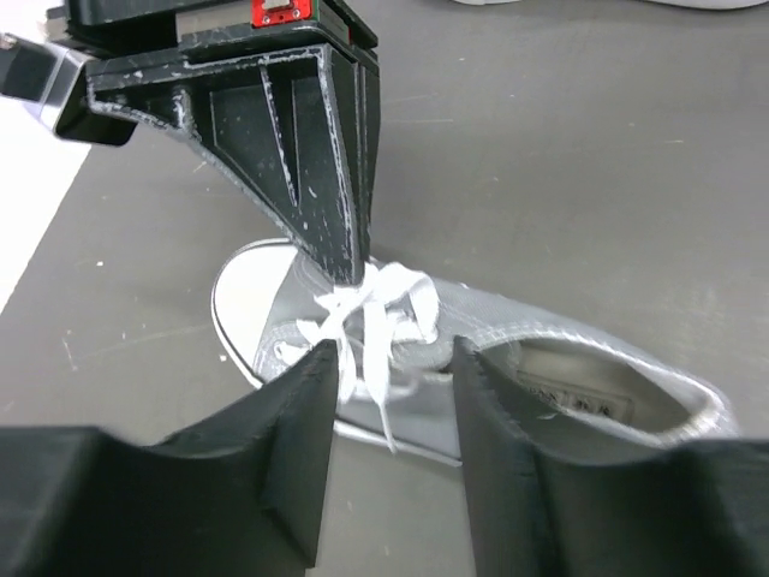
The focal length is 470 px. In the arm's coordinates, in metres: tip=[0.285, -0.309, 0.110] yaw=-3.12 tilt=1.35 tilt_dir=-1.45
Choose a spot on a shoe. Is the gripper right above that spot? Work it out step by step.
Shoe: at (393, 325)
Going straight down, the gripper lands at: (422, 368)
Offset right in the image ≈ -0.009 m
Offset up in the image ≈ 0.016 m
Image right, in the arm's axes = (cos(yaw), sin(yaw)) = (cos(-3.12), sin(-3.12)) = (-1.000, -0.022)
Image up, in the arm's axes = (-sin(yaw), cos(yaw)) = (0.022, -1.000)
Move = offset right × image right + offset up × image up = -0.009 × (-1.000, -0.022) + 0.016 × (0.022, -1.000) = (0.009, -0.016) m
New position = tip + move = (0.285, -0.309) + (0.009, -0.016) = (0.294, -0.325) m
Distance to move = √(0.009² + (-0.016)²) = 0.018 m
Lined up (within 0.02 m)? 0.018 < 0.02, so yes
